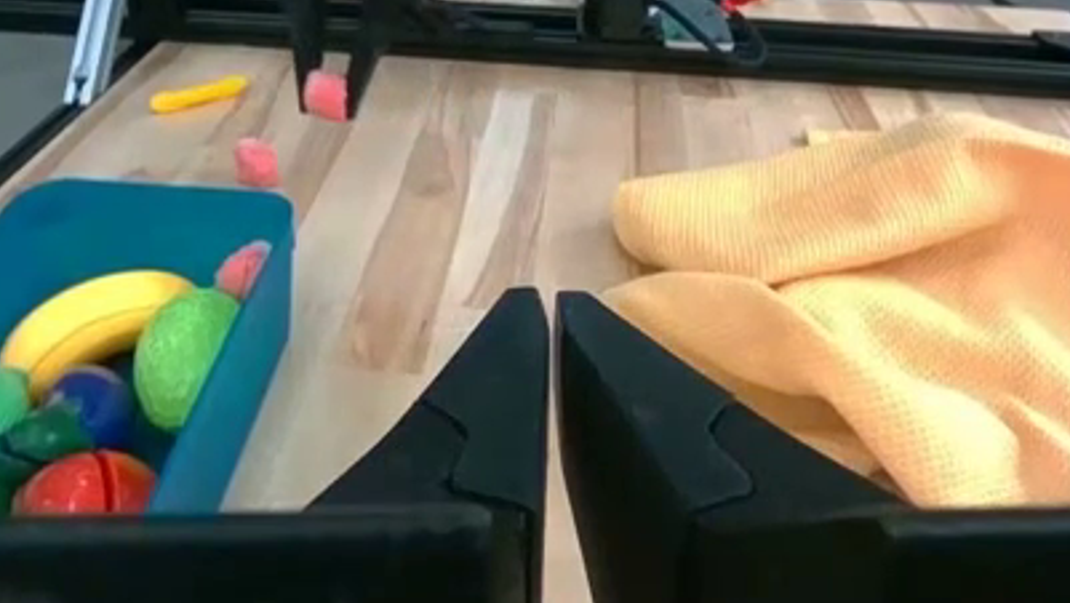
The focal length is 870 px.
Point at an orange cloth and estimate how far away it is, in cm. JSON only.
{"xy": [956, 286], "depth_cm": 40.3}
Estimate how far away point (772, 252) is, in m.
0.402
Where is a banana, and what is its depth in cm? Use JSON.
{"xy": [84, 326], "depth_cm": 35.6}
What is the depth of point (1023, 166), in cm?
41.0
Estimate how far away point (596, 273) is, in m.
0.449
